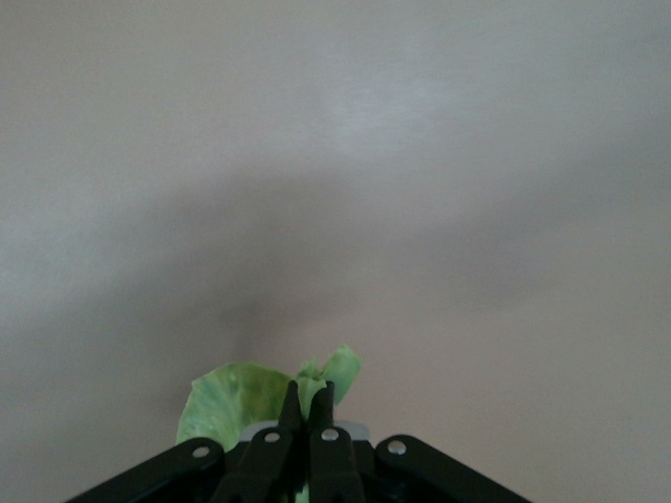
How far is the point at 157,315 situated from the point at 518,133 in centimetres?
33.5

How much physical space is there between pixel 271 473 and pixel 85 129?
310 millimetres

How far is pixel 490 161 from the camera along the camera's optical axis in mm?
329

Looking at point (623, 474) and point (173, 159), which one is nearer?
point (173, 159)

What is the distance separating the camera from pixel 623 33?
31.1cm

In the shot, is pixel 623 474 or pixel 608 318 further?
pixel 623 474

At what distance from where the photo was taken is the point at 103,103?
30.2cm

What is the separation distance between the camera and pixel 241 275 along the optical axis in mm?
341

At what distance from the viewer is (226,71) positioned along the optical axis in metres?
0.302

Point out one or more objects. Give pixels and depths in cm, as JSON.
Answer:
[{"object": "green lettuce", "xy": [225, 405], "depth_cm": 16.5}]

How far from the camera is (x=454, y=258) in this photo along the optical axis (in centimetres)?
34.8

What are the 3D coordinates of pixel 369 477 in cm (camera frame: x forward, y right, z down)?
(10.6, 0.8, 5.9)

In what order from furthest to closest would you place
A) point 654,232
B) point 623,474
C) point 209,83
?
point 623,474 > point 654,232 > point 209,83

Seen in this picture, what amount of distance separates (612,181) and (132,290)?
41.4 centimetres

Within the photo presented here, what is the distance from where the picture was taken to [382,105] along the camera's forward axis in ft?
1.030

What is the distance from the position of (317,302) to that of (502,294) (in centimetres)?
16.4

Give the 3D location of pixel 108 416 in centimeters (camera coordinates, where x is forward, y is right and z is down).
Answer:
(36.5, -20.9, 14.9)

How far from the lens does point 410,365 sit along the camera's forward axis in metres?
0.370
